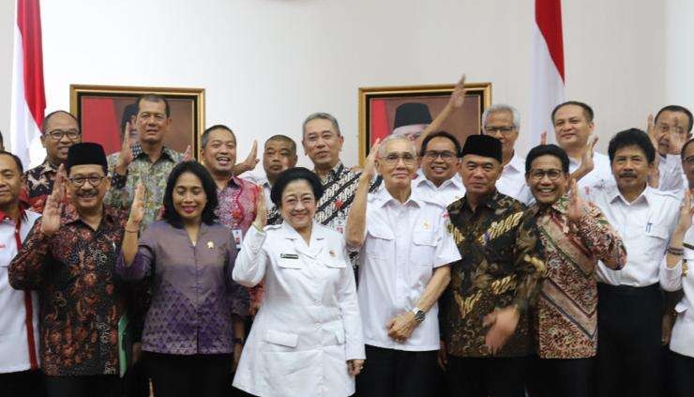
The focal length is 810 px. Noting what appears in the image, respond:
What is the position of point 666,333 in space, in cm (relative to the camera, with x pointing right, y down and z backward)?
(148, 63, -385)

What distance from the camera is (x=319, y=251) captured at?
3417 mm

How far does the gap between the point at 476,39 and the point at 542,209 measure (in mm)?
3404

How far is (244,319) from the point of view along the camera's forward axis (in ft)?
11.9

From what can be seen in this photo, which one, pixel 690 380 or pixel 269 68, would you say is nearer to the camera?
pixel 690 380

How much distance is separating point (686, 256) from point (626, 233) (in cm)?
27

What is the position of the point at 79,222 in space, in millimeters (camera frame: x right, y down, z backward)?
(-1152, 105, -3458)

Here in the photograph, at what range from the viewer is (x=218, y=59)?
22.9ft

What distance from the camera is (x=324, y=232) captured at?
11.5 ft

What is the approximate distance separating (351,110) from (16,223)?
3.79m

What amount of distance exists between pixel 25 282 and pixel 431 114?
398cm

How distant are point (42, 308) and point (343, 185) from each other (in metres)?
1.51

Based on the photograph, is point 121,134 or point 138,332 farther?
point 121,134

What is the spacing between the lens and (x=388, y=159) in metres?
3.58

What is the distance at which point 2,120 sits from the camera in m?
6.81

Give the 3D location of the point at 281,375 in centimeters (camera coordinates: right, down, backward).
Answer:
(-27, 72, -332)

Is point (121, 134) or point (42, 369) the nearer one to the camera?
point (42, 369)

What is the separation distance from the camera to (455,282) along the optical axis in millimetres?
3566

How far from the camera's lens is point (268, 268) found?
3.38 meters

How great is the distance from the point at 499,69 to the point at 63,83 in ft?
12.1

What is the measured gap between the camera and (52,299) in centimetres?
340

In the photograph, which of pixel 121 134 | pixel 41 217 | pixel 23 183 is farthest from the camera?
pixel 121 134

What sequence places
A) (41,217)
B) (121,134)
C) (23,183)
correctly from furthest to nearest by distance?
(121,134)
(23,183)
(41,217)
